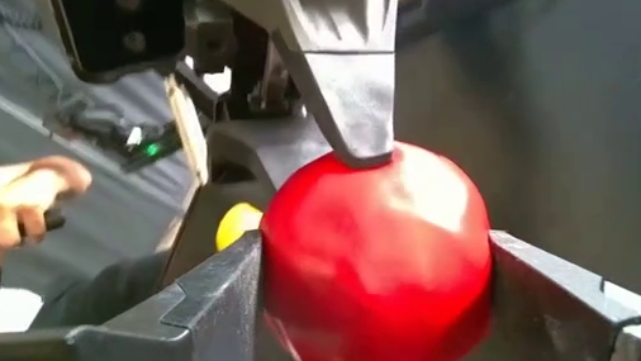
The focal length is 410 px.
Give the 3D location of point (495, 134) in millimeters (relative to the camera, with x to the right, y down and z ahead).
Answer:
(130, -34, 297)

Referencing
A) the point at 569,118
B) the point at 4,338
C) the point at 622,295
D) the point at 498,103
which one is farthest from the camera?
the point at 498,103

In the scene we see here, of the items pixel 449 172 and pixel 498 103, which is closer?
pixel 449 172

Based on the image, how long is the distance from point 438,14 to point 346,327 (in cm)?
40.3

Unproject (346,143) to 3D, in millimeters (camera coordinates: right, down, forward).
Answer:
(7, -9, 101)

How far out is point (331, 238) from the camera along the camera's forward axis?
95 mm

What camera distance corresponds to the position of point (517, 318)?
0.280 ft

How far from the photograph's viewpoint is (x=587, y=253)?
0.704 feet

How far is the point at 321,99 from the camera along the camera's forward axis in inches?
4.25

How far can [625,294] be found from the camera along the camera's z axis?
0.223 ft

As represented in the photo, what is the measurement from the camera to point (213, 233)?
46.4 cm

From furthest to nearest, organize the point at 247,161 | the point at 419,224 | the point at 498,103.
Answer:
the point at 498,103
the point at 247,161
the point at 419,224

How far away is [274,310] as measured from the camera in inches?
4.01

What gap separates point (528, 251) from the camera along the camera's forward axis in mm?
89

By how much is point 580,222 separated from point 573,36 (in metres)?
0.16

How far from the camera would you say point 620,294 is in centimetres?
6.8

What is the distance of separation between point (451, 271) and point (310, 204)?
3.6cm

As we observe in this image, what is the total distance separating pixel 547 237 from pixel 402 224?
0.18m

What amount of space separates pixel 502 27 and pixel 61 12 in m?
0.34

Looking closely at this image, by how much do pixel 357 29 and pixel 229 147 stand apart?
8.5cm

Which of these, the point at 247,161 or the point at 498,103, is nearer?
the point at 247,161

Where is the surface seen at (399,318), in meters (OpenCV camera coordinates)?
(0.017, 0.030, 0.090)

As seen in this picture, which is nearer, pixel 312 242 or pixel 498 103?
pixel 312 242
